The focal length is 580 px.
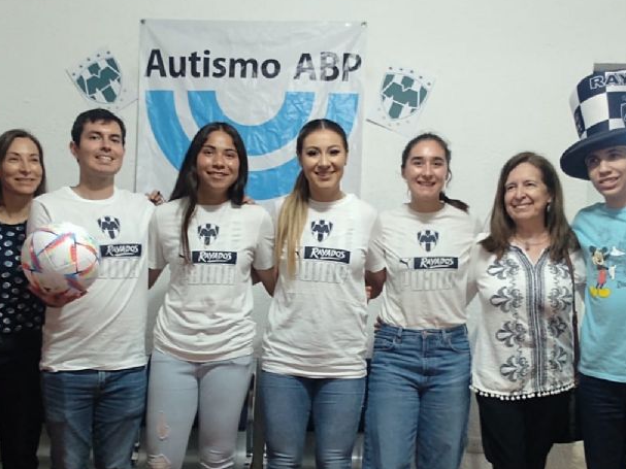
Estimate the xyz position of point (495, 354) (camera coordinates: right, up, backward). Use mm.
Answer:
(611, -401, -1954)

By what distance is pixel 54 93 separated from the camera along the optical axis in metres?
2.89

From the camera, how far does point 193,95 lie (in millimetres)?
2880

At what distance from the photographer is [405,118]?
113 inches

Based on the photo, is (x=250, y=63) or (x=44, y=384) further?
(x=250, y=63)

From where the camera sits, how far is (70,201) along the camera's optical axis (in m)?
1.97

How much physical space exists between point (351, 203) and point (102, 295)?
2.98ft

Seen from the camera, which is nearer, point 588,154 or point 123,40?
point 588,154

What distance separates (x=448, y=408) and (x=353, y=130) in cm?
144

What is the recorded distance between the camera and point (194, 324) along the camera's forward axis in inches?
75.8

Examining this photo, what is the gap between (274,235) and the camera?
2112 mm

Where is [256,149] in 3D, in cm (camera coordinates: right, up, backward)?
(-28, 42, -287)

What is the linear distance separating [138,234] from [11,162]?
1.70 ft

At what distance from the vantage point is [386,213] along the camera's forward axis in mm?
2163

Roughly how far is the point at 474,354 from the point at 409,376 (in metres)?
0.25

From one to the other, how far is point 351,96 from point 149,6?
1.09m

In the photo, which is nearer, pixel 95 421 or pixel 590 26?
pixel 95 421

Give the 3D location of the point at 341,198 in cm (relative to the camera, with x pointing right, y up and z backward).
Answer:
(10, 13, -209)

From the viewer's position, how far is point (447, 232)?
2.08m

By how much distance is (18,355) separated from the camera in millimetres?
1972

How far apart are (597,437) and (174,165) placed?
2135 mm
